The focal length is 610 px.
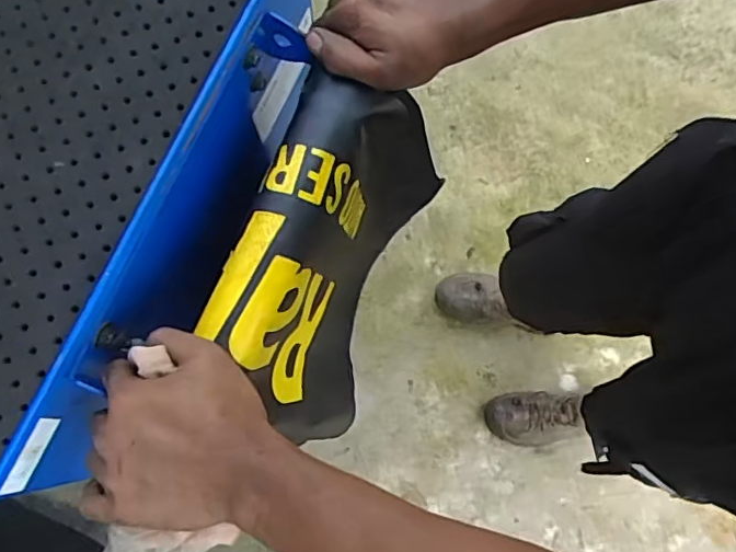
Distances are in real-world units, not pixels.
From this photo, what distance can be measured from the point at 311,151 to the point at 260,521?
0.25 meters

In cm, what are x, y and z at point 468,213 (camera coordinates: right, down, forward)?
(23.5, -14.8, 144.0)

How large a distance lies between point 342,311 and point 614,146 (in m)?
1.04

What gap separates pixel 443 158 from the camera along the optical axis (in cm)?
145.6

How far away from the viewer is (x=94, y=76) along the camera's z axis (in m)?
0.42

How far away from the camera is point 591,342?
134.6cm

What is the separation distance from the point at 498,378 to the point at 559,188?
1.550 feet

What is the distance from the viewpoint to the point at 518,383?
1358 millimetres

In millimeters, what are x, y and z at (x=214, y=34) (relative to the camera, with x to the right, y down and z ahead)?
(-109, -172, 434)

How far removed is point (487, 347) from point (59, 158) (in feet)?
3.61

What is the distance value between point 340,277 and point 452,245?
751mm

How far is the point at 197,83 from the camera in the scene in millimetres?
427

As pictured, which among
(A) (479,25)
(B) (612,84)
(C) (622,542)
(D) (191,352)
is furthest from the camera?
(B) (612,84)

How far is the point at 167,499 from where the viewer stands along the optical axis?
365 millimetres

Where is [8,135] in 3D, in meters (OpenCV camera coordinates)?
(-0.239, -0.093, 0.404)

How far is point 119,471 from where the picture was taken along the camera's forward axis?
1.166ft

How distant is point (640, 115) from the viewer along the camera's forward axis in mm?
1493

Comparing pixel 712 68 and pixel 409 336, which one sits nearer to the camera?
pixel 409 336

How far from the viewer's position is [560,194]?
1.45 m

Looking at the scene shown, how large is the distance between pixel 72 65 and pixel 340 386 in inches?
17.80

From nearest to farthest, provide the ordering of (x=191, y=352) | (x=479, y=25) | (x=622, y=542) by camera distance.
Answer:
(x=191, y=352), (x=479, y=25), (x=622, y=542)

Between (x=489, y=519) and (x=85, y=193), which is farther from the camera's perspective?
(x=489, y=519)
